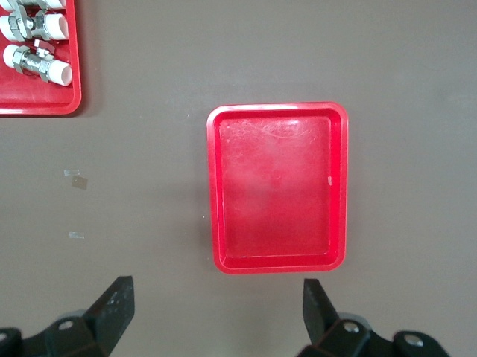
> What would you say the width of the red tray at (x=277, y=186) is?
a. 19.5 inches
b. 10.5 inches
b.
